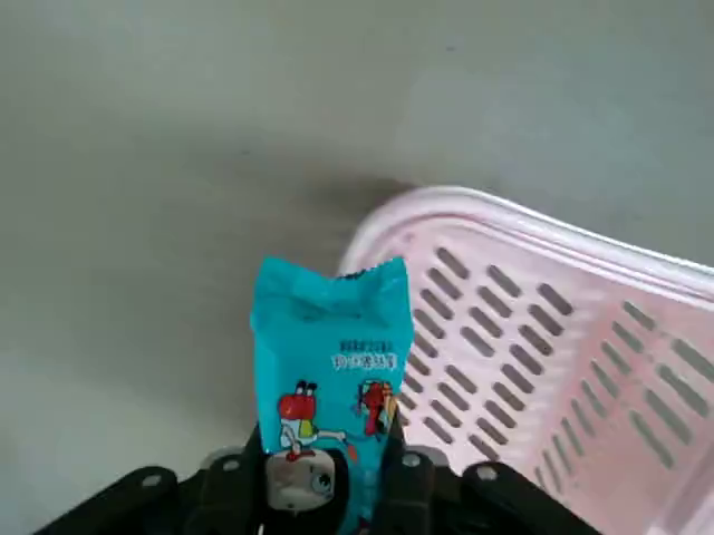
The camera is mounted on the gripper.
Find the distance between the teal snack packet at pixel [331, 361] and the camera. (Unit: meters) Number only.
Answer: 0.120
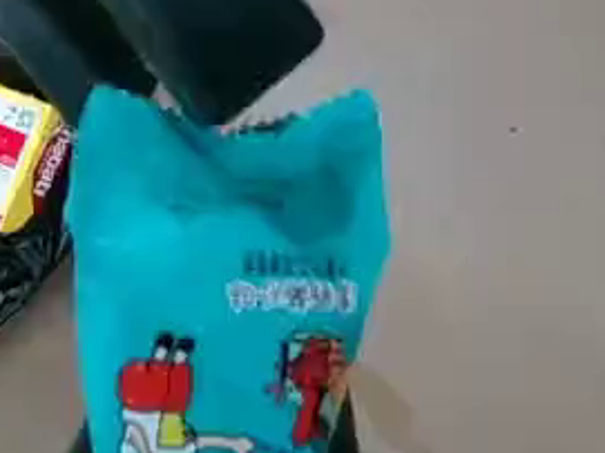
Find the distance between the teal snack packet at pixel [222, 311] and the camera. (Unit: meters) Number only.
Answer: 0.114
